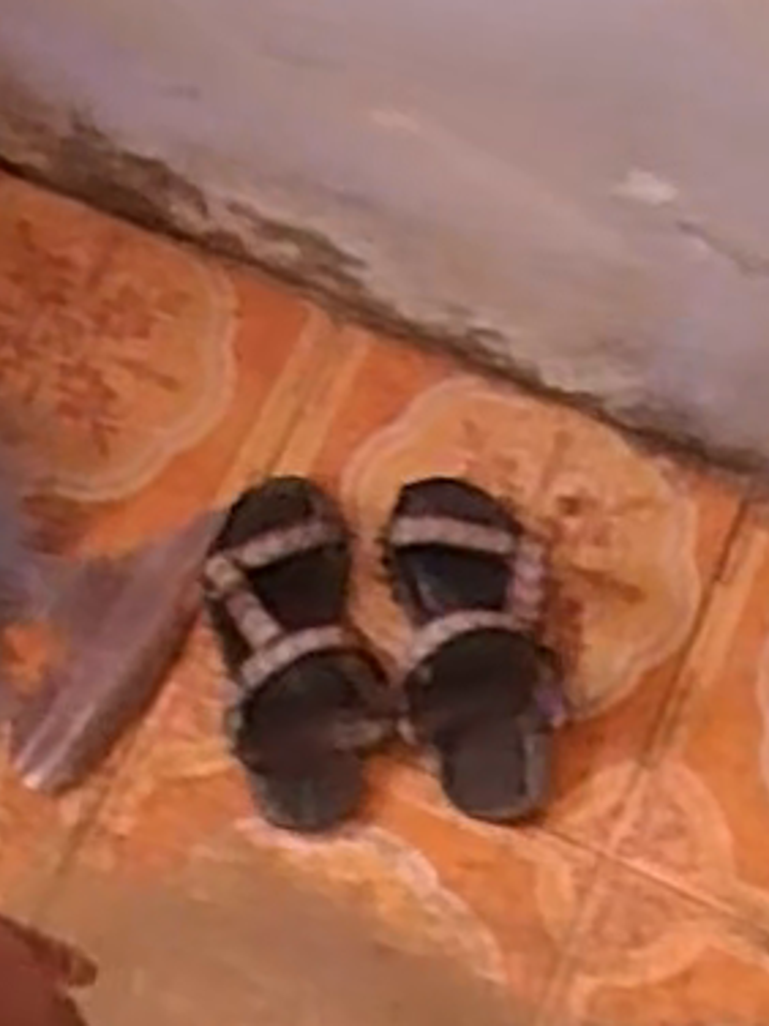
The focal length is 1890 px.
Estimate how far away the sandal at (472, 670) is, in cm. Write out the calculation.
Endpoints: (453, 477), (500, 822)
Actual size: about 26.5 cm
Size in pixels = sqrt((500 - 453)^2 + (822 - 477)^2) = 348 px
Distance from the camera = focal length * actual size / size in pixels = 1890 * 26.5 / 348 = 143.9 cm
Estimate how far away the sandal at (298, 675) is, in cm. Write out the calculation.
Endpoints: (254, 485), (340, 826)
Actual size: about 26.3 cm
Size in pixels = sqrt((340 - 254)^2 + (826 - 485)^2) = 352 px
Distance from the camera = focal length * actual size / size in pixels = 1890 * 26.3 / 352 = 141.2 cm
